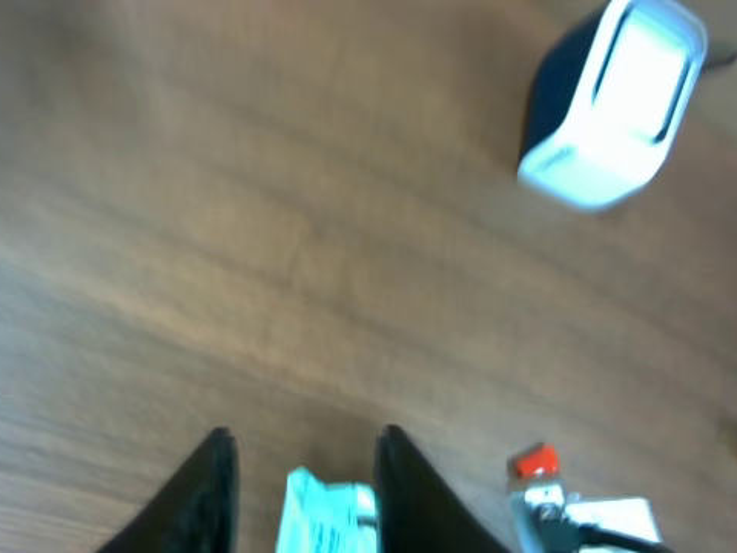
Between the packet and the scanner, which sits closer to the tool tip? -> The answer is the packet.
